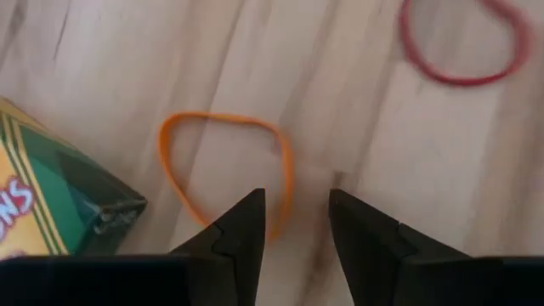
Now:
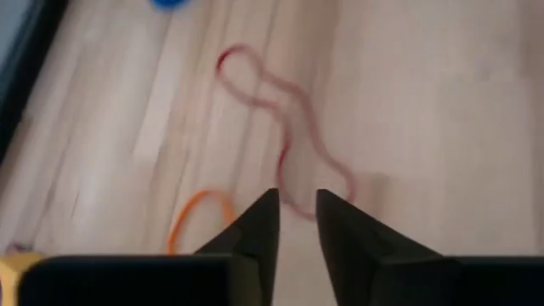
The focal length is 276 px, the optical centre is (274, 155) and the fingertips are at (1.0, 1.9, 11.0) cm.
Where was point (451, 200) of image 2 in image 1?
out of view
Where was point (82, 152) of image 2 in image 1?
out of view
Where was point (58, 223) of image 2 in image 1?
[32, 64]
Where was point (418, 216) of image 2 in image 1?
out of view
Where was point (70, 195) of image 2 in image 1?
[52, 21]
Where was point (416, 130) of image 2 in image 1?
out of view
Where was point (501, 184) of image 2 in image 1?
out of view
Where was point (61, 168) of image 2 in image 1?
out of view
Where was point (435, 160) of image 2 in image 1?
out of view
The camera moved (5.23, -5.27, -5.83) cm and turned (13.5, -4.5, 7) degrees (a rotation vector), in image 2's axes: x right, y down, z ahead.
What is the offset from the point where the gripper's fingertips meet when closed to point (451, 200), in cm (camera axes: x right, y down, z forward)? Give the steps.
In image 1: out of view, so can't triangulate
Depth by eye: about 14.9 cm
Right of the camera = (x - centre x) * depth / focal length = (451 - 274) * 14.9 / 276 = 9.6 cm
Down from the camera = (y - centre y) * depth / focal length = (200 - 155) * 14.9 / 276 = 2.4 cm
From the fingertips = (right, down, depth) - fingertips = (9.6, 2.4, 14.9) - (1.0, 1.9, 11.0) = (8.6, 0.5, 3.9) cm
Is that point where the fingertips would close? no
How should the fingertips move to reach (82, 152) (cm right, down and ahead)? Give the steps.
In image 1: out of view, so can't triangulate
Depth by eye: about 22.4 cm
Right of the camera: about -15.8 cm
Down from the camera: about -0.2 cm
From the fingertips = (right, down, depth) - fingertips = (-15.8, -0.2, 22.4) - (1.0, 1.9, 11.0) = (-16.8, -2.1, 11.4) cm
Is that point where the fingertips would close? no
